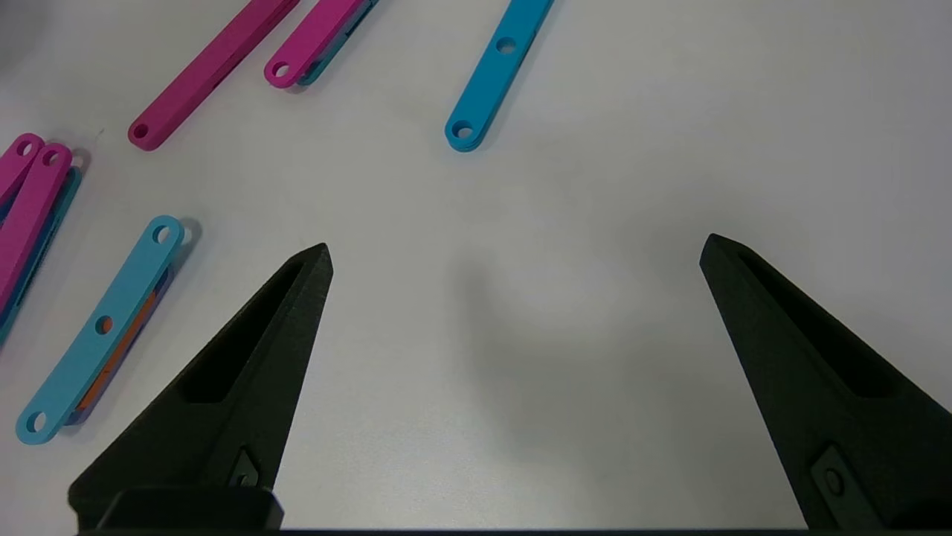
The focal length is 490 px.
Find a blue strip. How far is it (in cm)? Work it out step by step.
Pixel: (497, 68)
Edge pixels: (479, 62), (513, 79)
Apparent span = √((513 − 479)² + (79 − 62)²) = 38 px
Real span ≈ 1.9 cm
Distance from the camera = focal length × real span ÷ apparent span = 490 × 1.9 ÷ 38 = 24.5 cm
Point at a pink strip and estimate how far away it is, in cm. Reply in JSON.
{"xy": [183, 94], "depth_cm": 26.3}
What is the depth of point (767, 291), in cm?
9.7
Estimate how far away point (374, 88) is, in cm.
25.3
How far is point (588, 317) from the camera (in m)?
0.20
